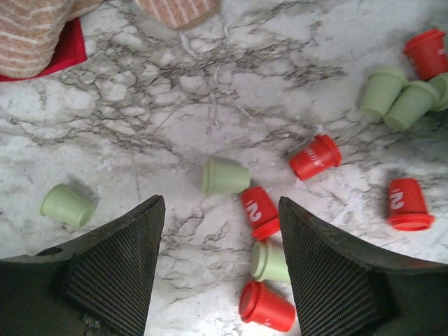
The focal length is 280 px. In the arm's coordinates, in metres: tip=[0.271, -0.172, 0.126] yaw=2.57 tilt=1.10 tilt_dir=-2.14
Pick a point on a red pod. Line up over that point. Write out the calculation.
Red pod: at (409, 216)
Where the gripper would land: (219, 214)
Gap right in the picture: about 0.164 m
Gap up in the picture: about -0.005 m
Picture right, in the arm's axes = (cos(yaw), sin(yaw)) = (cos(2.57), sin(2.57)) = (-0.841, 0.541)
Picture up, in the arm's axes = (-sin(yaw), cos(yaw)) = (-0.541, -0.841)
Move = gap right * picture right + gap up * picture up = 0.164 * (-0.841, 0.541) + (-0.005) * (-0.541, -0.841) = (-0.135, 0.093) m
Goal = tip + move = (0.271, -0.172) + (-0.135, 0.093) = (0.136, -0.079) m
Distance to move = sqrt((-0.135)^2 + 0.093^2) = 0.164 m
Lined up to begin with (within 0.02 m)? 0.164 >= 0.02, so no
